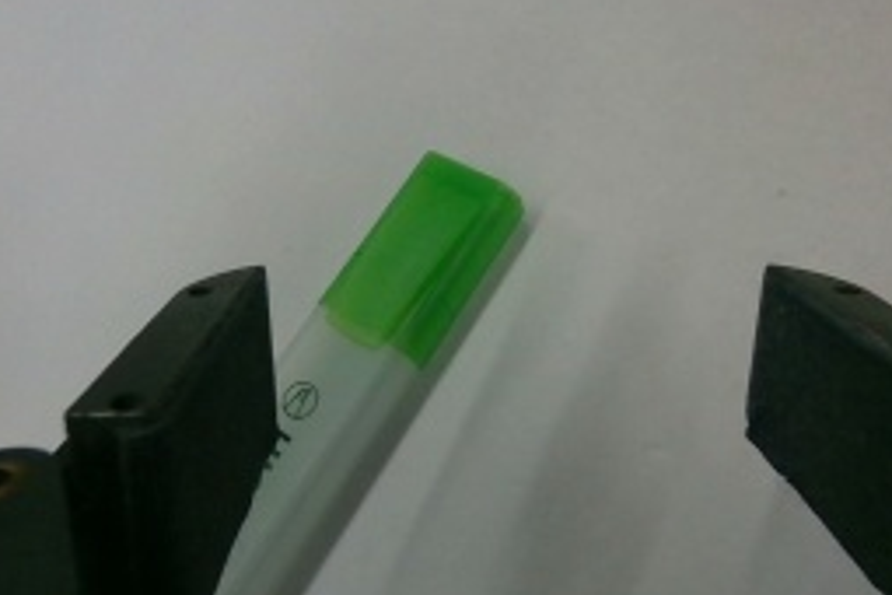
Operator: Any idea how wide the bright green cap is?
1. 11 mm
2. 24 mm
Robot: 2
Operator: Compute the real length of the bright green cap.
1. 79 mm
2. 10 mm
3. 20 mm
4. 40 mm
Robot: 4
Operator: What's the camera depth reading for the bright green cap?
1. 146 mm
2. 316 mm
Robot: 1
